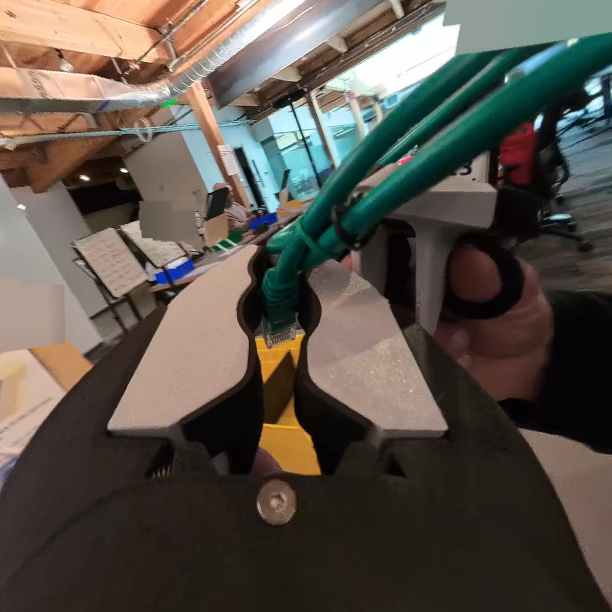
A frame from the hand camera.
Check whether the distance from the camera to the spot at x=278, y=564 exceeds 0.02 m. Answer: yes
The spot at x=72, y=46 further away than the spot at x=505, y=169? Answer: yes
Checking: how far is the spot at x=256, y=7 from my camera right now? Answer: 3.04 m
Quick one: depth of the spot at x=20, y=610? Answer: 0.04 m
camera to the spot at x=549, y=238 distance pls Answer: 2.49 m
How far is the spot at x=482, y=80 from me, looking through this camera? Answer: 0.08 m
